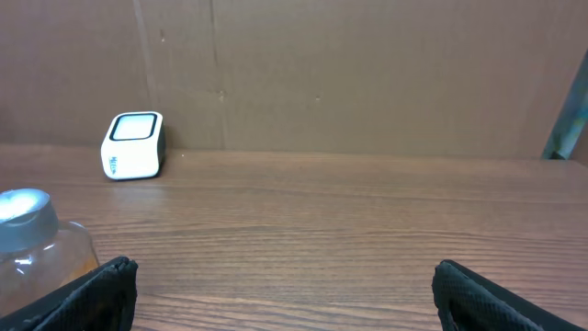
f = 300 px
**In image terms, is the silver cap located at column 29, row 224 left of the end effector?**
yes

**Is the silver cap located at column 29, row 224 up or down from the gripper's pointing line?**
down

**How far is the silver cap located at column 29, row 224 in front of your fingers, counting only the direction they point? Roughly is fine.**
6 cm

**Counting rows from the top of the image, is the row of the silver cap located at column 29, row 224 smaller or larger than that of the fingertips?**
smaller

